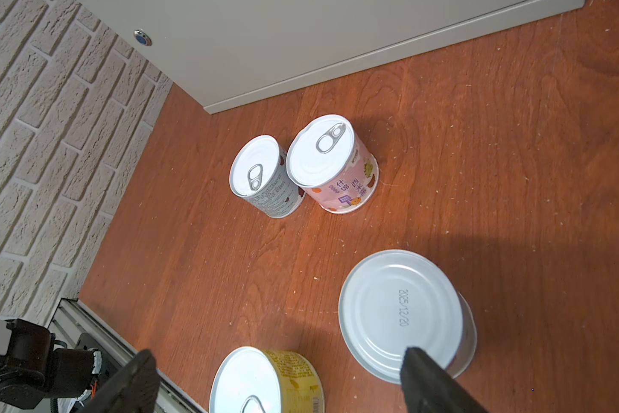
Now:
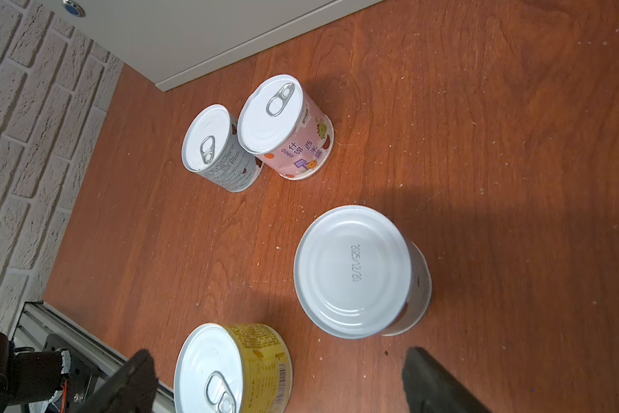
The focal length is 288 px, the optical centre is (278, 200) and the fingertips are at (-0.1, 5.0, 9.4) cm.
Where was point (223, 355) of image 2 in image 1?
[260, 380]
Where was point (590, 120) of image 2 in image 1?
out of view
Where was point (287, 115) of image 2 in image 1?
[337, 153]
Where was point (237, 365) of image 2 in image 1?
[275, 392]
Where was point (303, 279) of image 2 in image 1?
[347, 315]
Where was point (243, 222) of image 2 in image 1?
[281, 248]
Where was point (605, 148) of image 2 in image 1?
out of view
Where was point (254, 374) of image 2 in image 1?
[290, 404]
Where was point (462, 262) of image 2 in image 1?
[511, 318]
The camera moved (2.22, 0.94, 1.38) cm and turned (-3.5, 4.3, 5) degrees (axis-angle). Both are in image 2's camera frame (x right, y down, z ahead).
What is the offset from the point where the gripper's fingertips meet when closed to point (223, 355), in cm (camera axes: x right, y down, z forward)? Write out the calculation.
Same point in image 1: (260, 380)
Lens distortion: small
Without the rotation = (260, 380) rotated by (3.5, -4.3, -5) degrees = (254, 359)
Shift in x = 254 - 223 = 31 px
Pixels from centre = 254 - 278 = -24 px
Depth = (focal length · move right - pixels from centre · move ahead) / shift = (288 · 2.22 - (-24) · 1.38) / 31 = (639.36 - (-33.12)) / 31 = 672.48 / 31 = 21.7 cm
Right of the camera ≈ -4.1 cm
Down from the camera ≈ 11.0 cm
Offset = (right, down, depth) - fingertips = (-4.1, 11.0, 21.7) - (-0.1, 5.0, 9.4) = (-4.0, 6.0, 12.3) cm
Between the fingers? no
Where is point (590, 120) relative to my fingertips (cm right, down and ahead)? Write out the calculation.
Same point in image 1: out of view, so can't triangulate
Estimated depth ≈ 17.7 cm
Right of the camera ≈ 19.3 cm
Down from the camera ≈ -4.6 cm
Offset = (right, down, depth) - fingertips = (19.3, -4.6, 17.7) - (-0.1, 5.0, 9.4) = (19.4, -9.6, 8.3) cm
Between the fingers? no
